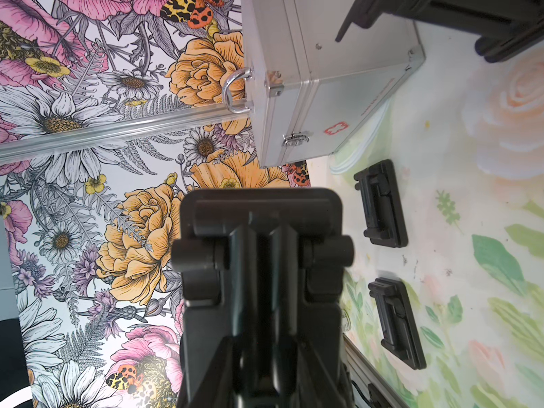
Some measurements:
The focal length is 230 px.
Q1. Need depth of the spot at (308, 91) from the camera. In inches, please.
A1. ~9.6 inches

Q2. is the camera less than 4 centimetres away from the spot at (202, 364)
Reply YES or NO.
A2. NO

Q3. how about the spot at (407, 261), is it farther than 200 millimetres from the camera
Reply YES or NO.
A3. YES

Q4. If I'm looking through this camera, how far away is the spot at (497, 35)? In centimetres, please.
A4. ~15.3 centimetres

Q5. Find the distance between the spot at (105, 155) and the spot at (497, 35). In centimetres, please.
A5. ~86.0 centimetres

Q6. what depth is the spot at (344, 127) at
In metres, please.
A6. ~0.361 metres

